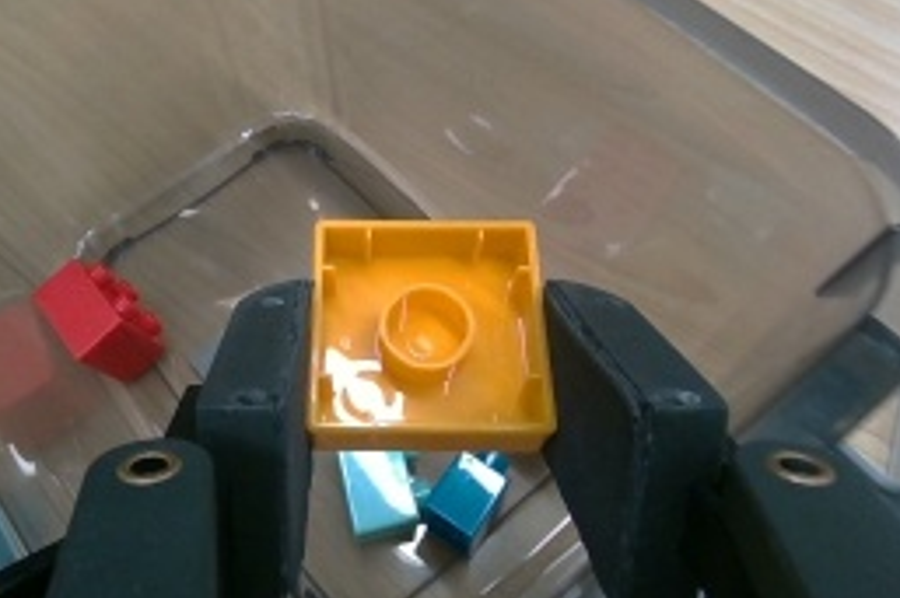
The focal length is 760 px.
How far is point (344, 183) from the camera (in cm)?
29.6
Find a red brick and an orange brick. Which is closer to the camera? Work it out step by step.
Red brick: at (99, 316), depth ≈ 23.7 cm
Orange brick: at (432, 333), depth ≈ 9.7 cm
Comparison: 9.7 < 23.7
Closer: orange brick
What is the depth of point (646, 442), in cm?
6.9
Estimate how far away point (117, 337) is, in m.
0.239
